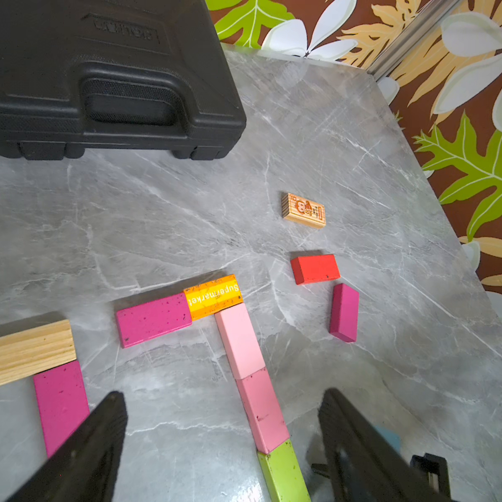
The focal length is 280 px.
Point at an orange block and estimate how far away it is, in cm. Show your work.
Position in the image: (213, 296)
Endpoints: (188, 305), (239, 288)
Apparent size = sqrt((239 - 188)**2 + (305 - 288)**2) = 54 px
Actual size ~ 5.4 cm
Distance from the camera = focal length * actual size / apparent size = 280 * 5.4 / 54 = 28.0 cm
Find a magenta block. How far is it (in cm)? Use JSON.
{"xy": [153, 320], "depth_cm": 23.7}
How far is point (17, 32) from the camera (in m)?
0.214
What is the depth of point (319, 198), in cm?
40.8
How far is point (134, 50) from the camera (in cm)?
25.8
